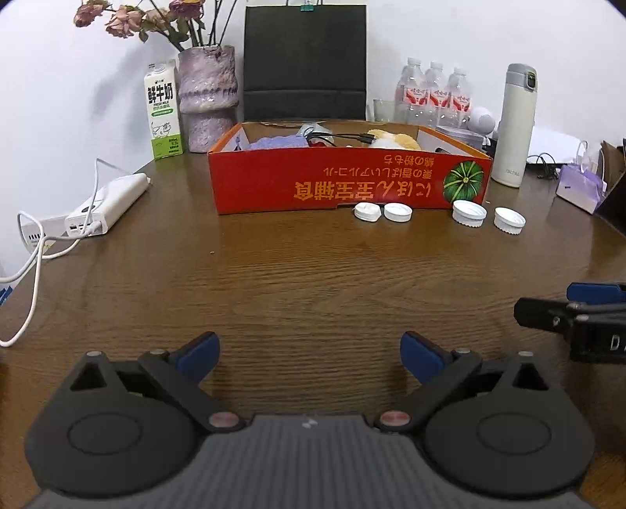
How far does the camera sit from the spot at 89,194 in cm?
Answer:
69 cm
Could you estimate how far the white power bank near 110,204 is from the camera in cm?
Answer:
29 cm
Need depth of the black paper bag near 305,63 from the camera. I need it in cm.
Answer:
48 cm
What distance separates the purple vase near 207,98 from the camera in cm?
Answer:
49 cm
